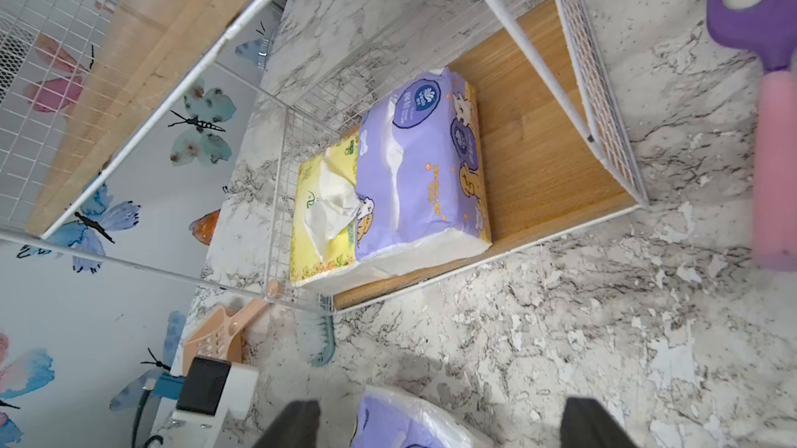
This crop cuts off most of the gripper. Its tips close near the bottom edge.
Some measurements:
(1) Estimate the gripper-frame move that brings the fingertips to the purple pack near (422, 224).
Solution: 0.6 cm to the left; 7.3 cm down; 19.5 cm forward
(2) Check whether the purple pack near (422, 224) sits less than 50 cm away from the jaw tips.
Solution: yes
